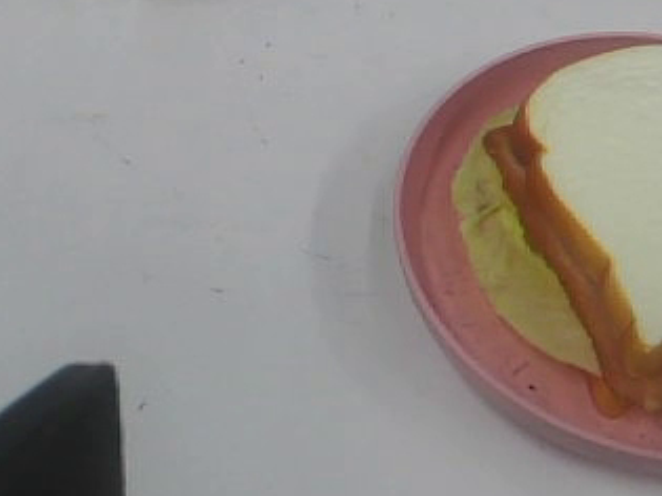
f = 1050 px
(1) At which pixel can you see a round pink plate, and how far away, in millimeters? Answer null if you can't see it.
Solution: column 446, row 270, 411 mm
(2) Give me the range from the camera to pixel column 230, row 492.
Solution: Pixel column 230, row 492 sits about 376 mm away.
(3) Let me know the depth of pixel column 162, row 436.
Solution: I'd say 391 mm.
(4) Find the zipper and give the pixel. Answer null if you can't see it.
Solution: null
